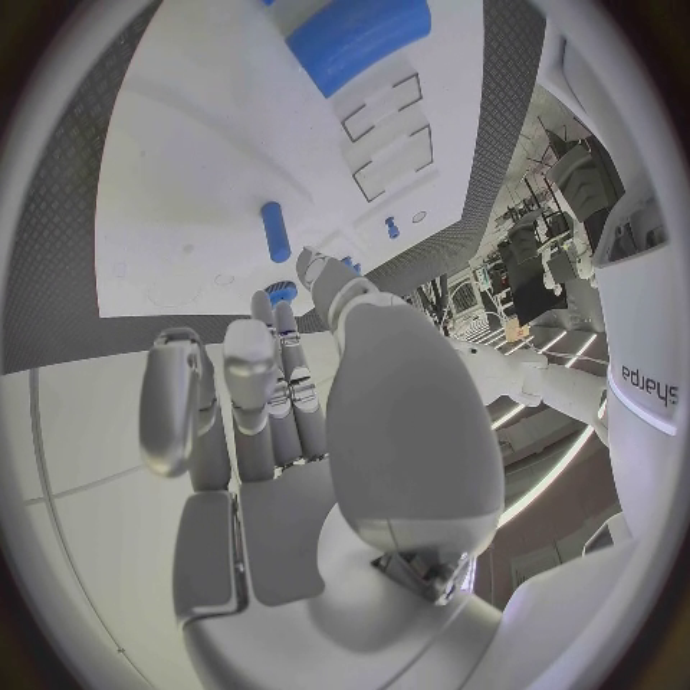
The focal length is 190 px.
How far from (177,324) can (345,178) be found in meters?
0.288

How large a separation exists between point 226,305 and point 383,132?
10.50 inches

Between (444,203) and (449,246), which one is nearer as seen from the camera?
(444,203)

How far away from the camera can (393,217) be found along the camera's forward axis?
216mm

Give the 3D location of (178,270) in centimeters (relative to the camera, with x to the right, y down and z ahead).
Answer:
(-16.3, -6.0, 15.3)

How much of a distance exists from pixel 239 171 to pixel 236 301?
0.632 feet

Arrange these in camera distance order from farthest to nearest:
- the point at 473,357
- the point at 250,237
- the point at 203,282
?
the point at 473,357 > the point at 203,282 > the point at 250,237

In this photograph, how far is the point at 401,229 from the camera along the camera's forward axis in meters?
0.252

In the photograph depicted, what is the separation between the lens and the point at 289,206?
14.9 centimetres

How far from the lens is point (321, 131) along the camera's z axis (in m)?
0.101

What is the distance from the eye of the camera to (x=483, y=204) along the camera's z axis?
9.85 inches

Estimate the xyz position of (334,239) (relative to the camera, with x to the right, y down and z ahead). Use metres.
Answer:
(-0.004, -0.104, 0.225)

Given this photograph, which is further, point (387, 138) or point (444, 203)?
point (444, 203)

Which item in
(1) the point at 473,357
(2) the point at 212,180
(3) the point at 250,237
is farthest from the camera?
(1) the point at 473,357

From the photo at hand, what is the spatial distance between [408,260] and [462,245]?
17.2 cm

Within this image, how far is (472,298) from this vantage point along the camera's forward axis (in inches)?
79.36

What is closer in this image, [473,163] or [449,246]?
[473,163]

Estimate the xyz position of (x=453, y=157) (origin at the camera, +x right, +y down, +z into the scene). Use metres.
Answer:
(0.124, -0.161, 0.146)

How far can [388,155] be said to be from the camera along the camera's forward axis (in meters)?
0.119

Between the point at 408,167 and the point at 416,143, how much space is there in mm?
23

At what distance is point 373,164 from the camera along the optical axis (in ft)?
0.406

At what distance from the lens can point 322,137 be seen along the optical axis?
106mm

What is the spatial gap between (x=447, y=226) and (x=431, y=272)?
0.877 feet
